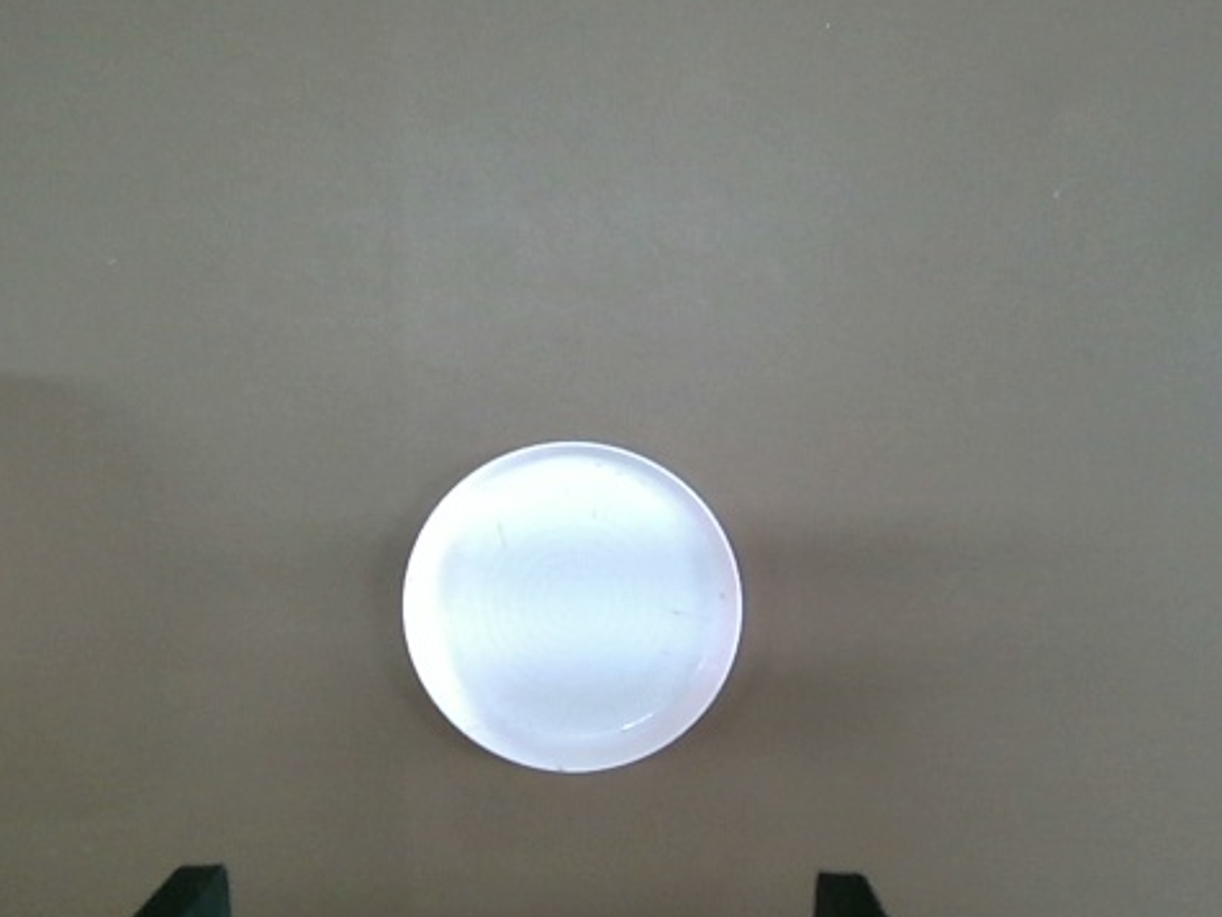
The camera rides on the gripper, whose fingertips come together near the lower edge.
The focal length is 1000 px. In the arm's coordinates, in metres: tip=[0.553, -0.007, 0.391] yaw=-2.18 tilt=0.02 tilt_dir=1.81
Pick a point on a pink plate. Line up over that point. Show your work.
Pink plate: pixel (576, 610)
Where the gripper would land: (582, 547)
Offset right in the image ≈ -0.004 m
Offset up in the image ≈ -0.036 m
Image right, in the arm's axes = (cos(yaw), sin(yaw)) = (cos(-2.18), sin(-2.18)) = (-0.572, -0.820)
Image up, in the arm's axes = (-sin(yaw), cos(yaw)) = (0.820, -0.572)
Move = offset right · image right + offset up · image up = -0.004 · (-0.572, -0.820) + (-0.036) · (0.820, -0.572) = (-0.027, 0.024) m
Goal = tip + move = (0.553, -0.007) + (-0.027, 0.024) = (0.526, 0.017) m
Length of the move = √((-0.027)² + 0.024²) = 0.036 m
Already lined up (within 0.02 m)? 0.036 ≥ 0.02, so no
